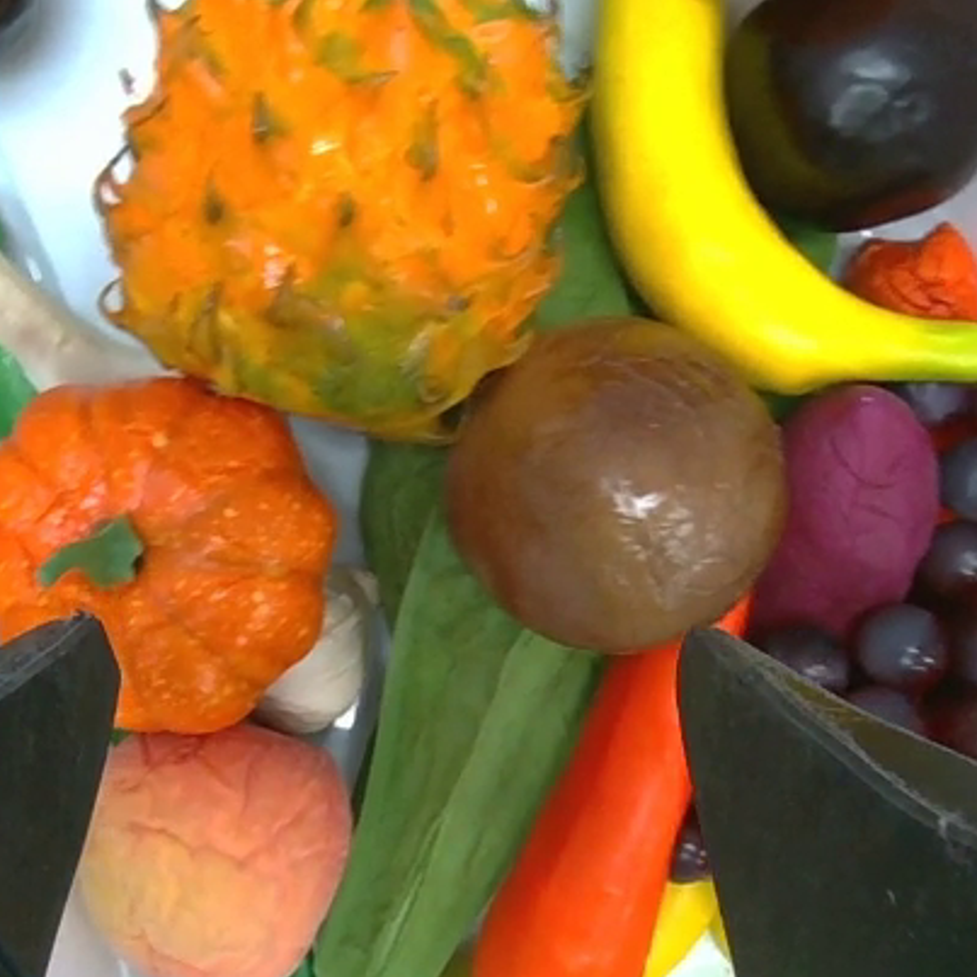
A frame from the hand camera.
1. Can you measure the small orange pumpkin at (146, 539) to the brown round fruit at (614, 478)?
9.6 centimeters
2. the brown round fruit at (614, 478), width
7.2 centimeters
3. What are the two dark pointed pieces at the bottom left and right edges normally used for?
They look like gripper fingers, which are used for grasping and picking up objects.
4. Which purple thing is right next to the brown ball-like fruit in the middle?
A smooth purple oval object
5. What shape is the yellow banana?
It is long and curved, like a crescent.
